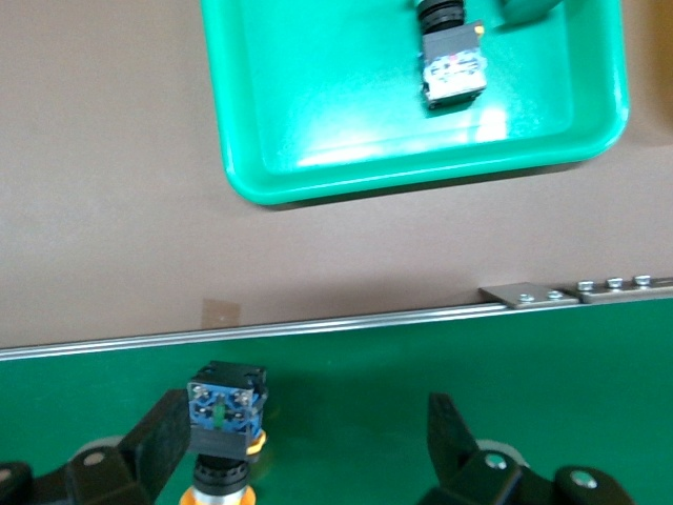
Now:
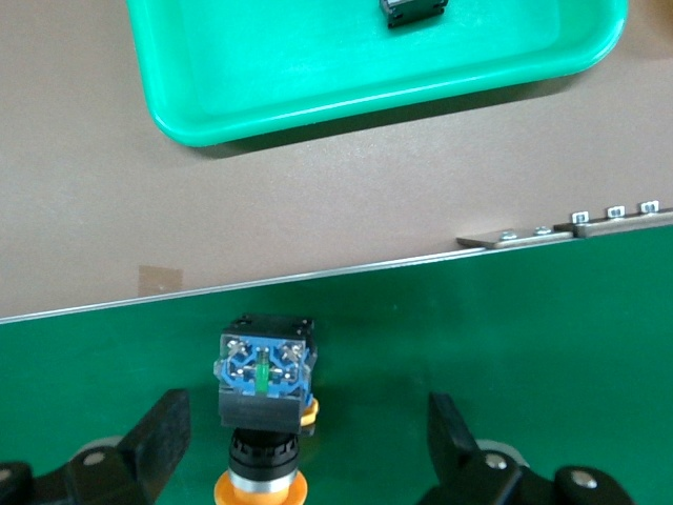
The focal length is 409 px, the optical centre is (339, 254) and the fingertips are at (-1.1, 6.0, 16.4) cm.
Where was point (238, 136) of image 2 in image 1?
[295, 198]
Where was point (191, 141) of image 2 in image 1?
[259, 200]
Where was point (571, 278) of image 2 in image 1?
[576, 336]
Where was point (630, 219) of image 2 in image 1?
[625, 291]
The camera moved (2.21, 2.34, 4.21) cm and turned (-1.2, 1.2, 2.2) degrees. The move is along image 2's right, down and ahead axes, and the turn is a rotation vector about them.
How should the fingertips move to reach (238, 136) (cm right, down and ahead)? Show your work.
Same point in image 1: (295, 198)
Lens distortion: small
With the camera's turn undone = (295, 198) rotated by (1.2, -1.2, -2.2) degrees = (284, 191)
Shift in y = 191 - 136 = 55 px
Pixels from centre = 191 - 254 = -63 px
Depth = (focal length · move down - pixels from centre · move ahead) / shift = (409 · 2.34 - (-63) · 4.21) / 55 = (957.06 - (-265.23)) / 55 = 1222.29 / 55 = 22.2 cm
Right of the camera = (x - centre x) · depth / focal length = (238 - 339) · 22.2 / 409 = -5.5 cm
Down from the camera = (y - centre y) · depth / focal length = (136 - 254) · 22.2 / 409 = -6.4 cm
Offset = (right, down, depth) - fingertips = (-5.5, -6.4, 22.2) - (-1.1, 6.0, 16.4) = (-4.4, -12.4, 5.8) cm
Is that point where the fingertips would close? no
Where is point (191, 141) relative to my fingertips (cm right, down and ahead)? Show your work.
Same point in image 1: (259, 200)
Lens distortion: small
With the camera's turn undone = (259, 200) rotated by (1.2, -1.2, -2.2) degrees = (248, 194)
Shift in x = 248 - 191 = 57 px
Pixels from centre = 248 - 339 = -91 px
Depth = (focal length · move right - pixels from centre · move ahead) / shift = (409 · 2.21 - (-91) · 4.21) / 57 = (903.89 - (-383.11)) / 57 = 1287 / 57 = 22.6 cm
Right of the camera = (x - centre x) · depth / focal length = (191 - 339) · 22.6 / 409 = -8.2 cm
Down from the camera = (y - centre y) · depth / focal length = (141 - 254) · 22.6 / 409 = -6.2 cm
Offset = (right, down, depth) - fingertips = (-8.2, -6.2, 22.6) - (-1.1, 6.0, 16.4) = (-7.1, -12.2, 6.2) cm
Is that point where the fingertips would close? no
